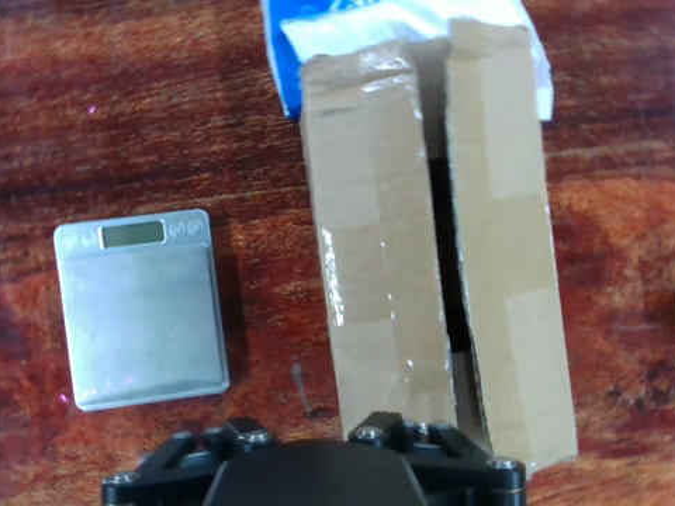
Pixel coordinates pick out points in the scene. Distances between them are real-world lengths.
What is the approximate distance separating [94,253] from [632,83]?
388 millimetres

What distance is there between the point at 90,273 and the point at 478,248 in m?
0.272

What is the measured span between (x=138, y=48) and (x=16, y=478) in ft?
1.032

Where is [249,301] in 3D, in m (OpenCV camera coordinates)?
(-0.062, 0.034, 0.445)

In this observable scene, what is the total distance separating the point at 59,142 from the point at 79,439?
0.209 metres

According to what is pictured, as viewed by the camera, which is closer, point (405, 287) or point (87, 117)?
point (405, 287)

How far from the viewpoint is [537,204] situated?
301mm

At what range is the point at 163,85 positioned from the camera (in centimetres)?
44.4

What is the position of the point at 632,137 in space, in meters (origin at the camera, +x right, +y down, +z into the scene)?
(0.204, -0.080, 0.451)

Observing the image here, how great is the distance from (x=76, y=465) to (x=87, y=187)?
0.643ft

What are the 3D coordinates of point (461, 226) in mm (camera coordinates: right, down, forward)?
(55, -11, 281)

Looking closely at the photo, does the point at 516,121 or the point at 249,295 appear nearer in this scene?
the point at 516,121

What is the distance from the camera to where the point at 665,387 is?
1.478ft

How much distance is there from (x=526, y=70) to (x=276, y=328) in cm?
23.8

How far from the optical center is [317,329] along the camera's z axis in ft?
1.463

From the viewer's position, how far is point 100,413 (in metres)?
0.443

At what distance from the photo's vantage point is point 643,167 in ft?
1.479

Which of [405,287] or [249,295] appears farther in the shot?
[249,295]

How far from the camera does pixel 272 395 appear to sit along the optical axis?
17.52 inches

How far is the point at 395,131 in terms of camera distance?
11.37 inches

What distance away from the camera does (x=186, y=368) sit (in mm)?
429
